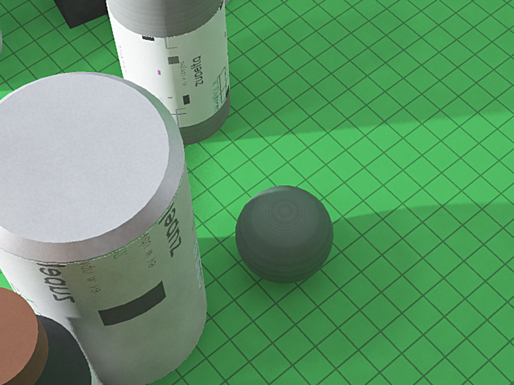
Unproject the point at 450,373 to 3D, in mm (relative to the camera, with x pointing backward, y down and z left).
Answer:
(-346, 71, -77)

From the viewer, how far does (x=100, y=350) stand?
302 millimetres

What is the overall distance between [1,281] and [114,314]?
0.110m

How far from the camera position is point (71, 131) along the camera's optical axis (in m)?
0.258

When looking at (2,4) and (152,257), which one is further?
(2,4)

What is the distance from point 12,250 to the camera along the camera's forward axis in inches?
9.54

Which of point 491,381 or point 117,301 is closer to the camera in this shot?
point 117,301

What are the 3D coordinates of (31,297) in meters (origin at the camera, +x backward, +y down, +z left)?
(-0.272, 0.032, 0.070)

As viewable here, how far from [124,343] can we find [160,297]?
0.089 ft

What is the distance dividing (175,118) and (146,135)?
12.6cm

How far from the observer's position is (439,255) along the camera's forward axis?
1.219 feet

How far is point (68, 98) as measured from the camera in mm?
264

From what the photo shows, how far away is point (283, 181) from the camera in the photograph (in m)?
0.391

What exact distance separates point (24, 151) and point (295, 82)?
18.9cm

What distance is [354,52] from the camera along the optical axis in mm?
427

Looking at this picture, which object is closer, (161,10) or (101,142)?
(101,142)

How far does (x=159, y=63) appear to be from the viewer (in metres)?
0.349
